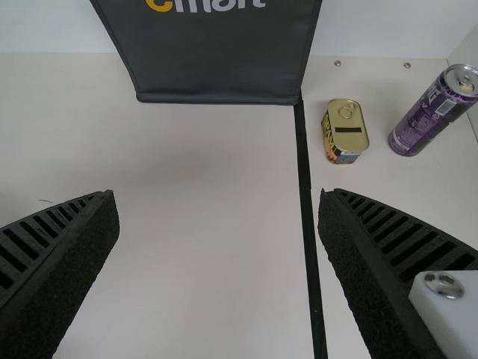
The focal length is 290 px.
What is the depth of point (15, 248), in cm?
7.6
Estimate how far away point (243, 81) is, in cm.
49.6
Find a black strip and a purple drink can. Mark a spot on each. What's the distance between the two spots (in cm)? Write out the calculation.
Black strip: pixel (301, 134), depth ≈ 51.4 cm
Purple drink can: pixel (452, 93), depth ≈ 36.7 cm
Difference in the image plane ≈ 16.4 cm
Depth difference = 51.4 − 36.7 = 14.7 cm
Straight-line distance = √(difference in the image plane² + depth difference²) = √(16.4² + 14.7²) = 22.0 cm
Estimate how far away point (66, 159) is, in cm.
48.8
